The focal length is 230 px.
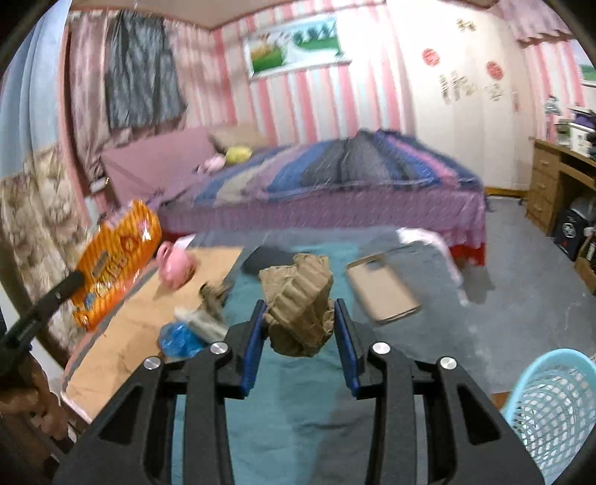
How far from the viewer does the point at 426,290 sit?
301 millimetres

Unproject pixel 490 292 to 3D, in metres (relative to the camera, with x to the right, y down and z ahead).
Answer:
(0.930, 0.229, 0.811)

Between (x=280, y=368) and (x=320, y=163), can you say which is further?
(x=320, y=163)

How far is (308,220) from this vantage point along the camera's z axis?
0.988 metres

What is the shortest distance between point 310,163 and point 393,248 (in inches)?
37.78

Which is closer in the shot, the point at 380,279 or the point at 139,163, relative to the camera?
the point at 380,279

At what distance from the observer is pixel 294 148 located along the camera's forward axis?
2190 millimetres

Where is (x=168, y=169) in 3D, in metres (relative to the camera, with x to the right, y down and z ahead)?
(-1.177, -0.683, 1.753)

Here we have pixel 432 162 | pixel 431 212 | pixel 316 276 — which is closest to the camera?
pixel 316 276

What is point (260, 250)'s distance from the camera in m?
0.467

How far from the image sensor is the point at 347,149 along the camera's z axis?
60.23 inches

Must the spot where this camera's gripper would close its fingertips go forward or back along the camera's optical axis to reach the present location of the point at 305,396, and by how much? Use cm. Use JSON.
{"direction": "forward", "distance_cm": 8.4}

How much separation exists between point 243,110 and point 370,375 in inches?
128.51

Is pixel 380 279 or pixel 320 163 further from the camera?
pixel 320 163

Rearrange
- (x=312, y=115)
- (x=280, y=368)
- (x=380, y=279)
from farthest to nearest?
(x=312, y=115) → (x=380, y=279) → (x=280, y=368)

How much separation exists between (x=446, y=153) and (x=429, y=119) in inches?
14.56

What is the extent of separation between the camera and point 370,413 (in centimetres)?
17.9

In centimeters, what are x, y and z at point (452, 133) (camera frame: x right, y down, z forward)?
(147.3, -106.3, 164.1)

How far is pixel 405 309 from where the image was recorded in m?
0.284

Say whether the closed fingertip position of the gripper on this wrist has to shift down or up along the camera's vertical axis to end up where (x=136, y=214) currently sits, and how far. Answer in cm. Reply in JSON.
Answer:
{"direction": "up", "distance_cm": 6.8}

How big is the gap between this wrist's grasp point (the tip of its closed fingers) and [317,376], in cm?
15.9

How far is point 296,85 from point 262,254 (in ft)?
8.927

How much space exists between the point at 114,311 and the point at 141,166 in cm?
162.6

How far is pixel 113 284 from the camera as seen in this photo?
0.545 ft

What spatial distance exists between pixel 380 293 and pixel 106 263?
352mm

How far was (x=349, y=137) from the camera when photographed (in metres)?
2.518

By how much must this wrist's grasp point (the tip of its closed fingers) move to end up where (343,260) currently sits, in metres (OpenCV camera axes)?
(0.080, -0.008, 0.286)
